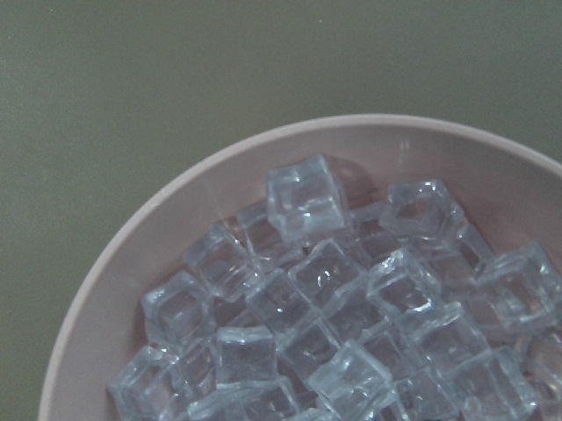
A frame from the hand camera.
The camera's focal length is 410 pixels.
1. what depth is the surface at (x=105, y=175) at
About 9 inches
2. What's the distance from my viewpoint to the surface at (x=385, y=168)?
About 6 inches
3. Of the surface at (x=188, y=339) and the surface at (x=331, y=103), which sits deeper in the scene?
The surface at (x=331, y=103)
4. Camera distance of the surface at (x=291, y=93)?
About 9 inches
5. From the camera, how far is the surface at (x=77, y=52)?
About 10 inches
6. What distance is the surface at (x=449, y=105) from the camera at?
About 9 inches
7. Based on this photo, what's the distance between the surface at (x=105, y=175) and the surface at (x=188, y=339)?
About 5 inches
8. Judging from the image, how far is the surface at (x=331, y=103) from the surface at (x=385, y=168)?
About 3 inches
